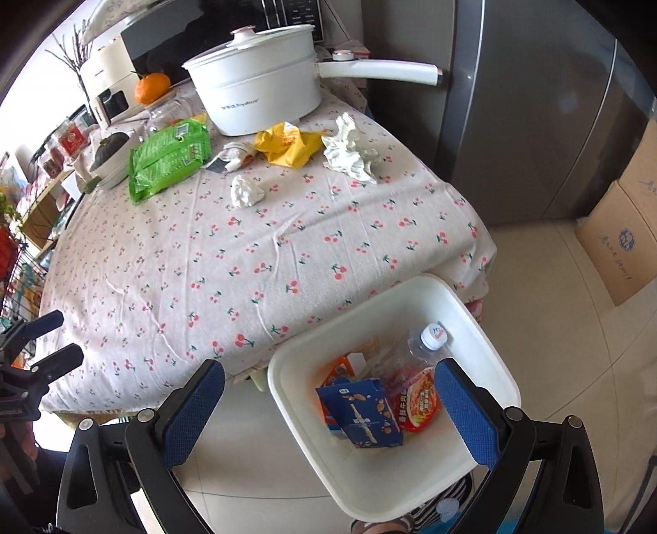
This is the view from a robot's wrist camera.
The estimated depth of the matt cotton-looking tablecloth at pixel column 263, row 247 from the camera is 252 mm.
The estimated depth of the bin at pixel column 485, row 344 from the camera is 231 mm.
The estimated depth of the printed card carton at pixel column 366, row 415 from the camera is 349 mm.
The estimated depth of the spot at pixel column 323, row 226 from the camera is 255 mm.
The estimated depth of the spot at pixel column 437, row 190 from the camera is 258 mm.
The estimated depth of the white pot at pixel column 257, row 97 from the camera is 290 mm.
